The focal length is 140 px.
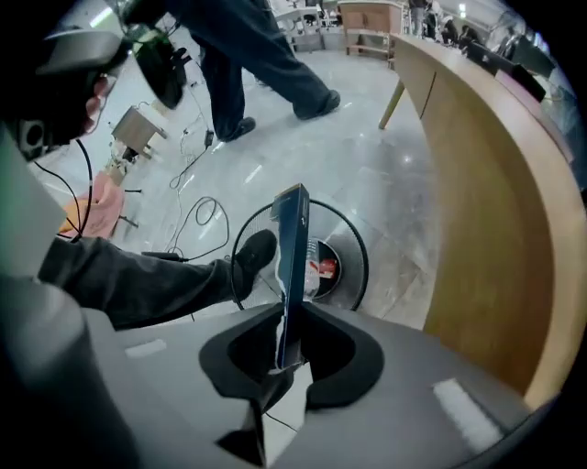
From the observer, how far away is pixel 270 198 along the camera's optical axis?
1.905 feet

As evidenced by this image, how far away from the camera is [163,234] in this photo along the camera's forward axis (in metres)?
0.777

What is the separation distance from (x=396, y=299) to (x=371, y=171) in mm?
477

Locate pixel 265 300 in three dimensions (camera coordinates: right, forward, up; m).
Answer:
(-0.097, 0.496, -0.253)

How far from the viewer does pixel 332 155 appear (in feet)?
1.793

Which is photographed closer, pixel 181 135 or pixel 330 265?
pixel 330 265

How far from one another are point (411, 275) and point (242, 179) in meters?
0.818

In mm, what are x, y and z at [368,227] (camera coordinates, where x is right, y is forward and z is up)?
(265, 440, 24)

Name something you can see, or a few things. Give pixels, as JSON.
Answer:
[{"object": "flat blue packet", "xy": [291, 265]}, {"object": "round black trash bin", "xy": [364, 263]}]

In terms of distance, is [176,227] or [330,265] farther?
[176,227]

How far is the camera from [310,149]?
586mm

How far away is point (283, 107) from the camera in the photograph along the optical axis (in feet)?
2.428

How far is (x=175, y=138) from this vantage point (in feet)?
3.935

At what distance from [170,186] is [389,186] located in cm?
145.3

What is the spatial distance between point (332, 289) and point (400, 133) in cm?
77.9

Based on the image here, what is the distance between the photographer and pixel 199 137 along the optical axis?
0.958 m

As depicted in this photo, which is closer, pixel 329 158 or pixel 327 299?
pixel 327 299

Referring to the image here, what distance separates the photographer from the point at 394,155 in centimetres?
46.6
